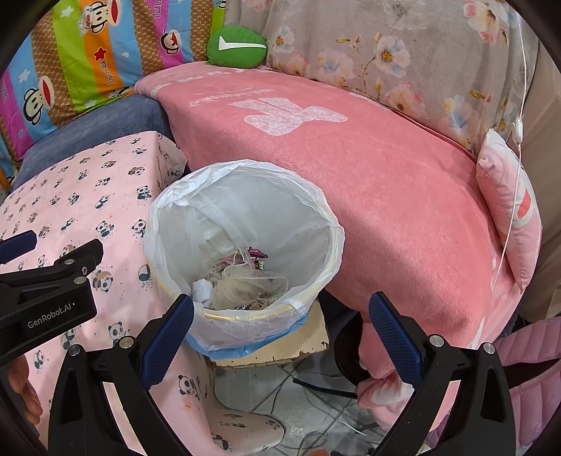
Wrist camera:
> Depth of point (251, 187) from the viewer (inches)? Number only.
13.9
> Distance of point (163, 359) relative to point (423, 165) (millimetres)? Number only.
543
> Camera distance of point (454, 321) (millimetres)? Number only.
211
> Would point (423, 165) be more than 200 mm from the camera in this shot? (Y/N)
Y.
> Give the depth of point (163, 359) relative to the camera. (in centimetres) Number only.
7.0
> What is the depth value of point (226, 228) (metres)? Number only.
0.402
